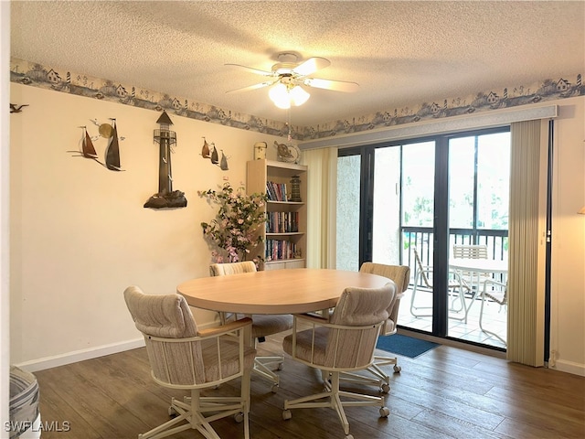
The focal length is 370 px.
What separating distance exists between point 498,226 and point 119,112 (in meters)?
3.81

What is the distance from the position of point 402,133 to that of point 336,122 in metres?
1.02

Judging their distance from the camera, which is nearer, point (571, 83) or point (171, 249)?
point (571, 83)

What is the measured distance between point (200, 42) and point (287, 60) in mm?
639

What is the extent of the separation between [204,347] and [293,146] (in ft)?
10.6

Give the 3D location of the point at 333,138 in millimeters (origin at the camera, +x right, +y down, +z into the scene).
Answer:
(504, -1002, 4629)

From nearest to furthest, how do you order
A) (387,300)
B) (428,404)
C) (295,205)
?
1. (387,300)
2. (428,404)
3. (295,205)

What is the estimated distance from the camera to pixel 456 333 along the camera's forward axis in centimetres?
389

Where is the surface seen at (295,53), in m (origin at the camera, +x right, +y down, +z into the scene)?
(0.02, -1.20, 2.70)

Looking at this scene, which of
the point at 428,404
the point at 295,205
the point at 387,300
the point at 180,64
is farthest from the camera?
the point at 295,205

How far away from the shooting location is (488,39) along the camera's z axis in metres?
2.44

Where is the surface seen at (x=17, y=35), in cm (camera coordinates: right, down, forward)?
(-182, -122, 247)

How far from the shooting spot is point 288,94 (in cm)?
272

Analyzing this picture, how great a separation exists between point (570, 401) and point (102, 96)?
14.4 feet

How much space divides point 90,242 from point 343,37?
267cm

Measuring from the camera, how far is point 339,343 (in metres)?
2.08

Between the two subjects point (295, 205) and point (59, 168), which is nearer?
point (59, 168)

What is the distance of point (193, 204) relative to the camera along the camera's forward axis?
401cm

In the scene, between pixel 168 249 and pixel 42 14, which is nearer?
pixel 42 14

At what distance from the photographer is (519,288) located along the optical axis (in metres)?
3.29

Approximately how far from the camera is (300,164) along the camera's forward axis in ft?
16.6

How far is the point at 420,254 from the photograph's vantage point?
4262 millimetres

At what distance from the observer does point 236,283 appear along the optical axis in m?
2.54
